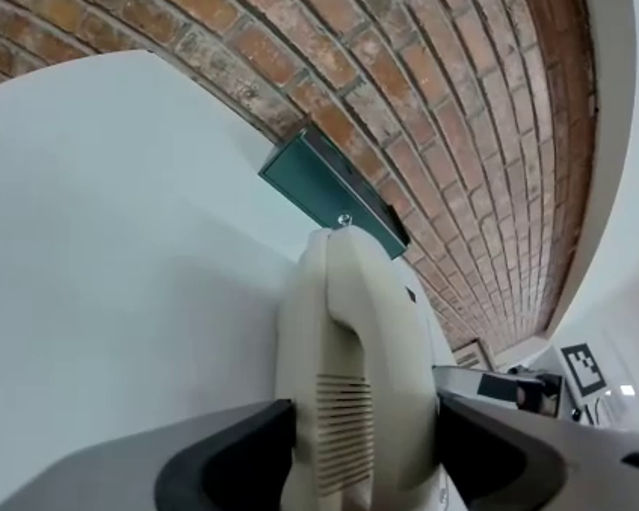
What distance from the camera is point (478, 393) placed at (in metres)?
0.130

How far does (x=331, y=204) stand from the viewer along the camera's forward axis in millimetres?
310

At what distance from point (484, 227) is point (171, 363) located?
2.485 ft

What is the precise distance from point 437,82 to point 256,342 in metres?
0.475

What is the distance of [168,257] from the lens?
0.142m

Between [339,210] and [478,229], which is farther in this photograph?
[478,229]

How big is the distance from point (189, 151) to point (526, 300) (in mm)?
1654

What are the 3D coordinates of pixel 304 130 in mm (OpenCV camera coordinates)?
(-21, -143, 254)

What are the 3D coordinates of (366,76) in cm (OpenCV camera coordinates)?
(6.3, -29.4, 32.6)

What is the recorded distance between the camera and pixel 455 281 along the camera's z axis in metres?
0.769

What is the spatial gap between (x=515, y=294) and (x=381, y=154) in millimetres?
1141

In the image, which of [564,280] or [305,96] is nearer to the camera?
[305,96]

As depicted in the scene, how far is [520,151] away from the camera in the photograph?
1.349ft

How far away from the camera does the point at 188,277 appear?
145 millimetres

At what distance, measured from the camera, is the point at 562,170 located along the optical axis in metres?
0.433

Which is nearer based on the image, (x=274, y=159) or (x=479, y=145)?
(x=274, y=159)

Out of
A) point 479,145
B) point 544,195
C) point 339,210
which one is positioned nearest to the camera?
point 339,210

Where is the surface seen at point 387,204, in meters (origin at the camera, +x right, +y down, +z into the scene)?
(0.137, -0.107, 0.457)

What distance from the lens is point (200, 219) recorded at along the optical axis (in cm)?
18.2

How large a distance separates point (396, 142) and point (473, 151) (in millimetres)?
188

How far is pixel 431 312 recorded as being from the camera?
55.1 centimetres

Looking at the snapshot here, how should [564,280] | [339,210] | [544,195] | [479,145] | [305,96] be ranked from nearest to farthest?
[339,210] < [305,96] < [479,145] < [544,195] < [564,280]

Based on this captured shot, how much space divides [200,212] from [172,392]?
0.137m
